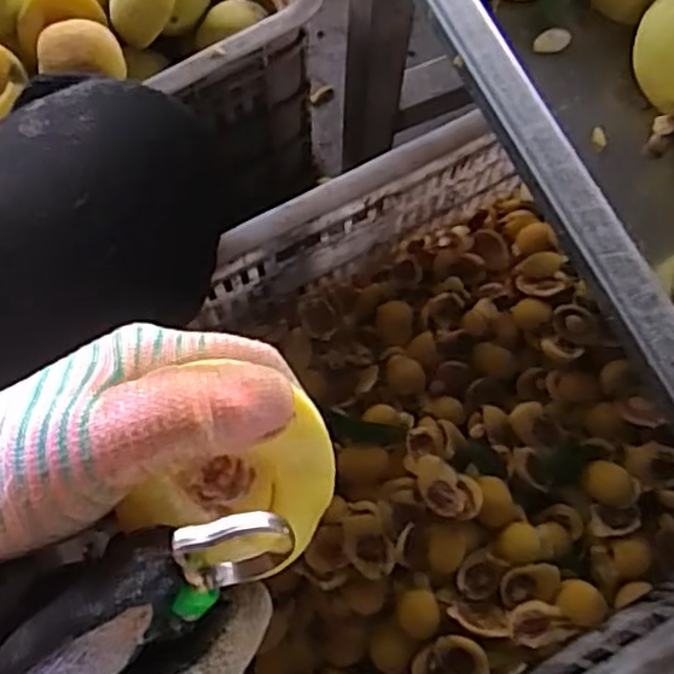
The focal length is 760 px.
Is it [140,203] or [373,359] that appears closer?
[140,203]

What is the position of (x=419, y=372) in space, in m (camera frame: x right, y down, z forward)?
(0.064, 0.027, 0.594)

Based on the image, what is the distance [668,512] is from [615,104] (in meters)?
0.307

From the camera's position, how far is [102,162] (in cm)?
39.7

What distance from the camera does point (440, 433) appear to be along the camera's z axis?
1.835 ft

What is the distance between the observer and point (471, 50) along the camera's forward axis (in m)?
0.349

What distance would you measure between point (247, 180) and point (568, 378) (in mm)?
349

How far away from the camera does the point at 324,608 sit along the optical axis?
0.542 m

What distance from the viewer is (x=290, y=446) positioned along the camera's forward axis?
0.231 metres

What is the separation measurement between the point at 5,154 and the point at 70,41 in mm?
168

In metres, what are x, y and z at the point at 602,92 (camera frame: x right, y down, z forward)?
(0.141, -0.131, 0.406)

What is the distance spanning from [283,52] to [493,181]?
0.658 ft

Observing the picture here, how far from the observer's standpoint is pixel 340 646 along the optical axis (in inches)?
21.10

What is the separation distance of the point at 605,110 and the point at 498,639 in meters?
0.343

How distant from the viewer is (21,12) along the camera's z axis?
538 mm

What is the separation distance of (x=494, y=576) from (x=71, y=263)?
0.357 metres

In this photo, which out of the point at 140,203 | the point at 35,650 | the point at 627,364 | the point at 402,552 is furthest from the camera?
the point at 627,364

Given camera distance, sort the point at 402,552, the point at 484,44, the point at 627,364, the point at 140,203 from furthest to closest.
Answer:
the point at 627,364
the point at 402,552
the point at 140,203
the point at 484,44

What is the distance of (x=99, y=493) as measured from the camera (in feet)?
0.685

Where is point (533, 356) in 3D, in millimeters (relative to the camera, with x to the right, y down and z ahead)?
(153, 15, 603)

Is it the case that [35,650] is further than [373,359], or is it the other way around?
[373,359]

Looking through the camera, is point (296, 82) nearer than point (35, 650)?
No

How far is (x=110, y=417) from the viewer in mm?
207
